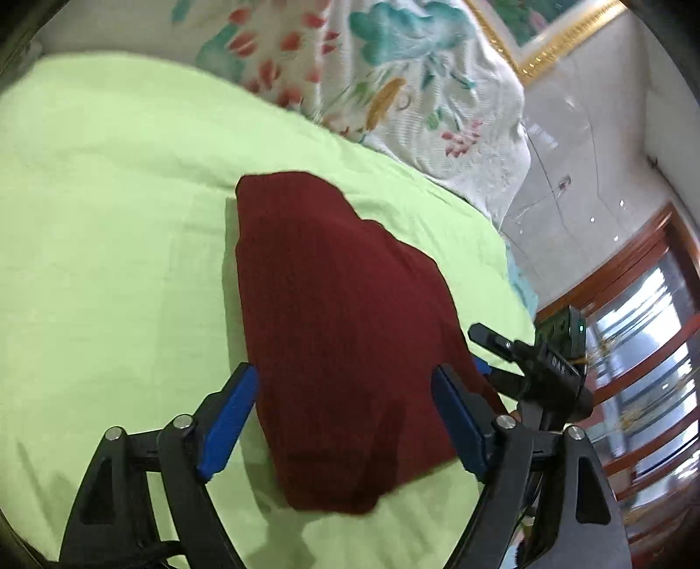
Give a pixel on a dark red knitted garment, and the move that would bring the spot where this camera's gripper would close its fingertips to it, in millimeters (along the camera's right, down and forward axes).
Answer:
(341,333), offset (-2, -12, 41)

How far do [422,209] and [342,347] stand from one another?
14.89 inches

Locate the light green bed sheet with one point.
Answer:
(110,241)

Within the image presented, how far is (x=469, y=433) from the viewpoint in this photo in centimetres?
7.3

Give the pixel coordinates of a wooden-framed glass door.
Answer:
[648, 350]

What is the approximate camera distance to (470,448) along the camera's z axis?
0.230 ft

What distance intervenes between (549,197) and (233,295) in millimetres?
1654

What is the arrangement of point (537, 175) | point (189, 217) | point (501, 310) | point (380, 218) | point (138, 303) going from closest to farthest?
point (138, 303) < point (189, 217) < point (380, 218) < point (501, 310) < point (537, 175)

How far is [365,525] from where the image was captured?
6.26 inches

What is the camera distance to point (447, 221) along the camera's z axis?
524 millimetres

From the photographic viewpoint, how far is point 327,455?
0.146 metres

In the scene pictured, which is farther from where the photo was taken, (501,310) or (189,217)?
(501,310)

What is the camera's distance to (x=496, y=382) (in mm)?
263

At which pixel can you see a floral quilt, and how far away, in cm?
(372, 75), 32.7 cm

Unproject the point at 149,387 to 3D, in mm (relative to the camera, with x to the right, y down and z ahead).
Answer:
(-117, 54, 127)

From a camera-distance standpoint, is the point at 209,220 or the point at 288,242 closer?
the point at 288,242

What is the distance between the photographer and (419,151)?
1.619 ft

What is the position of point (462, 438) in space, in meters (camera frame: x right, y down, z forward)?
(0.040, 0.047, 0.077)

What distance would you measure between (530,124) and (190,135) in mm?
1264

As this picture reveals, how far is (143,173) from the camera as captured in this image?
0.171 meters

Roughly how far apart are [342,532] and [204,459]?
160 mm
